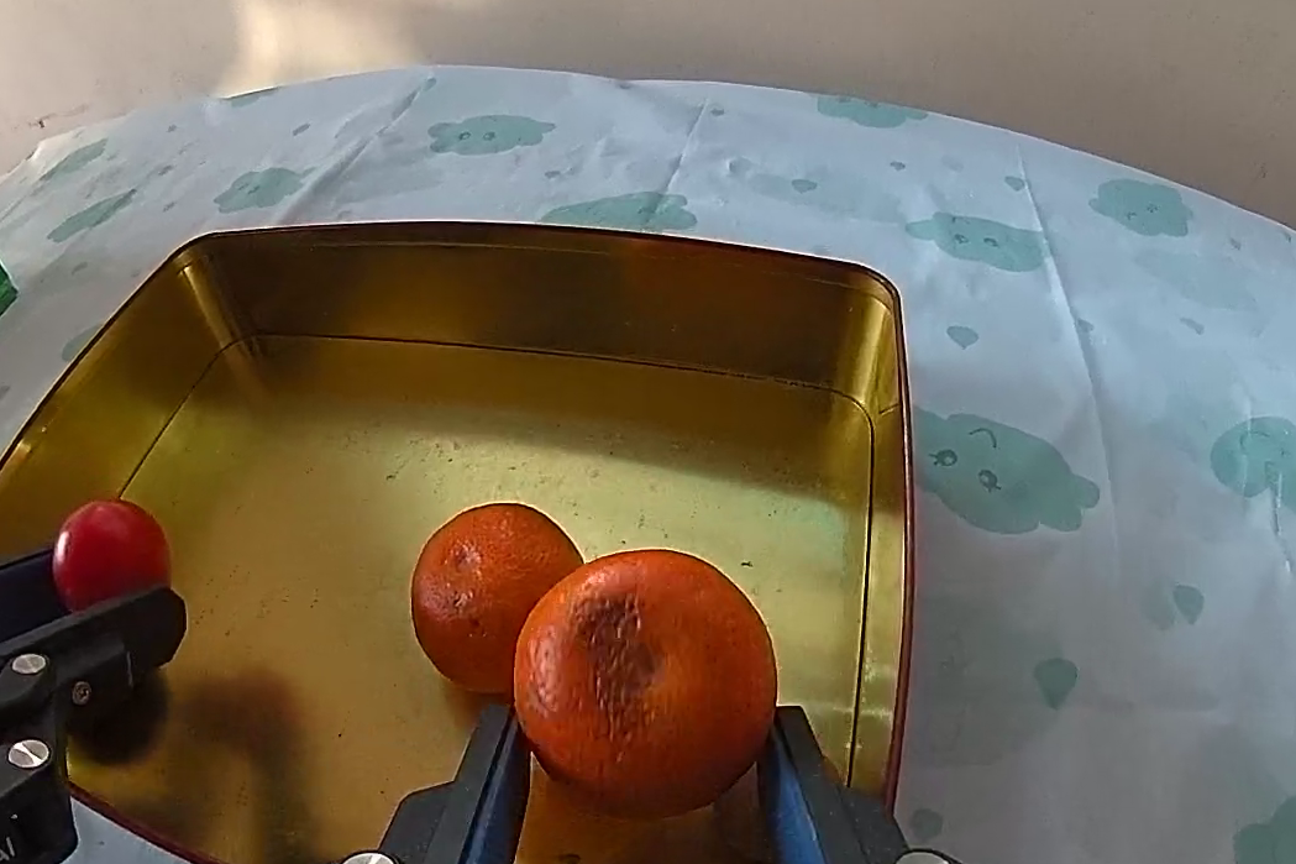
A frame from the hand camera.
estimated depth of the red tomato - 141 millimeters
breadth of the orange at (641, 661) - 38 millimeters
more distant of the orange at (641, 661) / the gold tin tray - the gold tin tray
